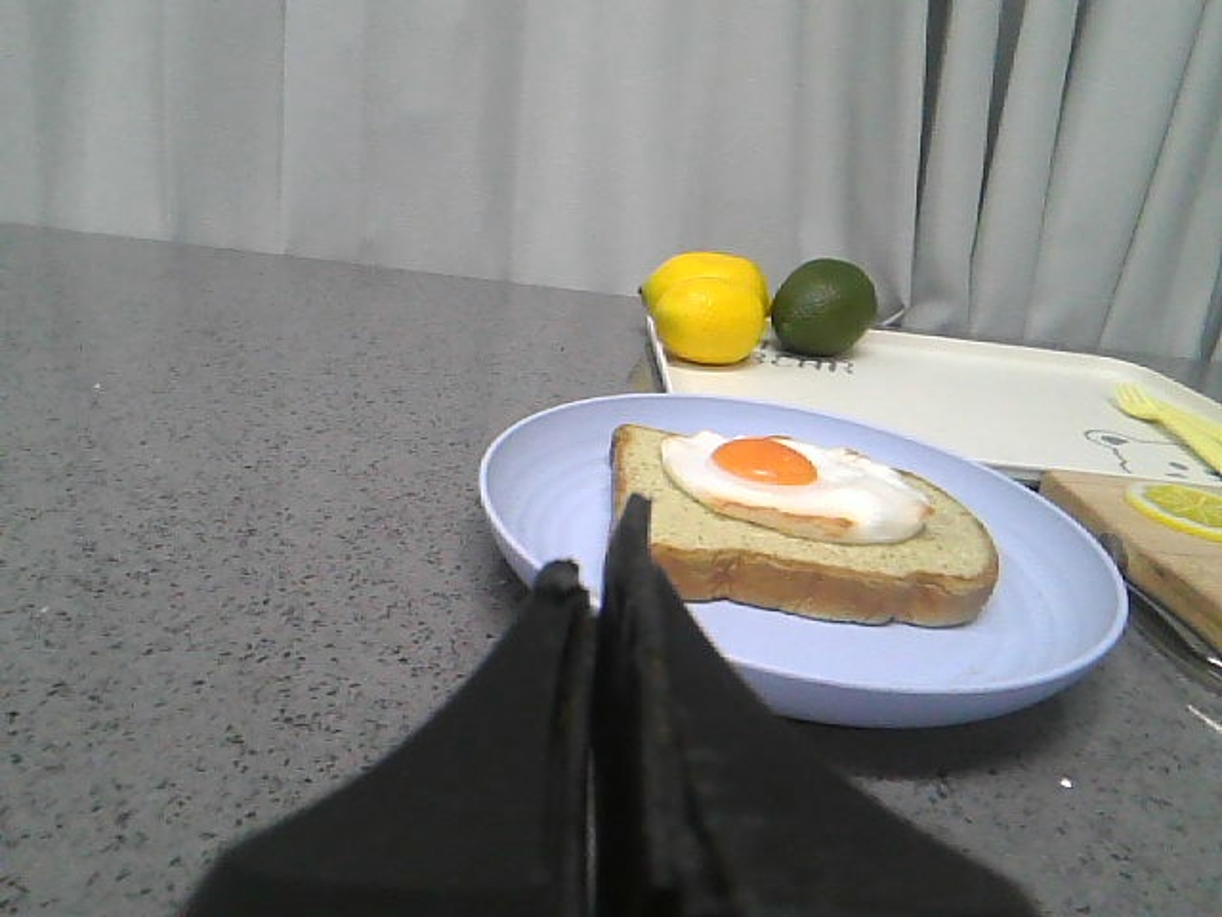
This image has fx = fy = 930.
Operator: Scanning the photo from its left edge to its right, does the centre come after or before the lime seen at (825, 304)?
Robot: before
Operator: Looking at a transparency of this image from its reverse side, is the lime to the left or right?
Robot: left
